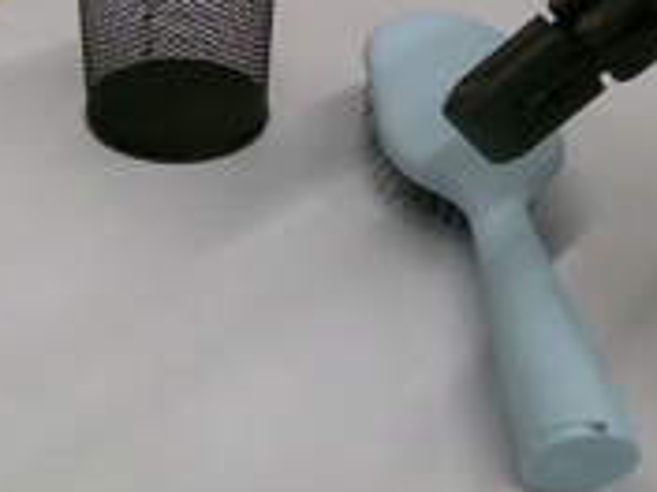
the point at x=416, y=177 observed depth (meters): 0.30
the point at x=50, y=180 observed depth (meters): 0.32
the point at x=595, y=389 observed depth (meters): 0.23
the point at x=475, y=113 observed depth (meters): 0.24
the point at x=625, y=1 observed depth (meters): 0.22
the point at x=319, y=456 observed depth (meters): 0.24
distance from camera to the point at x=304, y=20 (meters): 0.46
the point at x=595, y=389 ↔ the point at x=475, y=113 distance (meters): 0.08
